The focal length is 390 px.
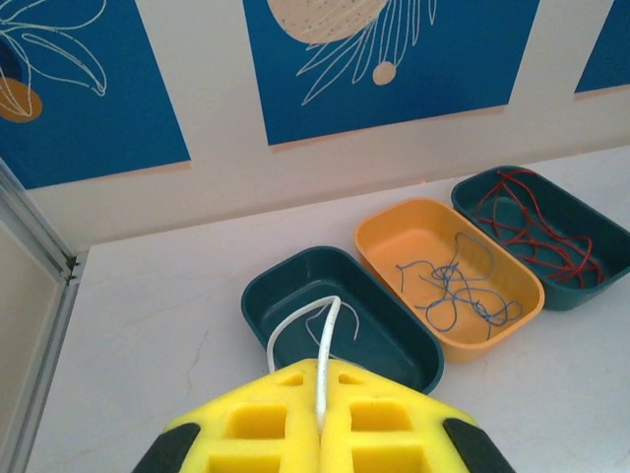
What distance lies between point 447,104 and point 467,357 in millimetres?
404

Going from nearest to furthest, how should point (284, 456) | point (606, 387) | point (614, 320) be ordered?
point (284, 456)
point (606, 387)
point (614, 320)

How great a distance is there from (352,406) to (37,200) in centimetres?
69.2

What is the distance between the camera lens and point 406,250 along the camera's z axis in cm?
60.8

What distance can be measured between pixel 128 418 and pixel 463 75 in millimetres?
673

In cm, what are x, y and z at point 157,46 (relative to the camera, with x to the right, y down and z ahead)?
(-20.0, -23.9, 48.6)

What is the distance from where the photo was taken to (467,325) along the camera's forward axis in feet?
1.679

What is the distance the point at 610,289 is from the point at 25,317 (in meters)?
0.854

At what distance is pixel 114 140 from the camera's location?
1.833ft

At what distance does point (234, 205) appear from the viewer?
0.688m

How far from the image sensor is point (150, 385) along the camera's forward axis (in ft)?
1.601

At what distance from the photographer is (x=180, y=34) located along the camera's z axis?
0.483 m

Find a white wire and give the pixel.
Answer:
(328, 335)

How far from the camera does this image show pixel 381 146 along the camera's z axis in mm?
667

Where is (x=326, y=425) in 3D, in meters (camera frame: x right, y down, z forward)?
(0.002, 0.031, 0.063)

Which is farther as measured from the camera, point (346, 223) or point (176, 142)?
point (346, 223)

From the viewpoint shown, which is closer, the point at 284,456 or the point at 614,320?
the point at 284,456

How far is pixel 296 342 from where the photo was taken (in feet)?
1.682
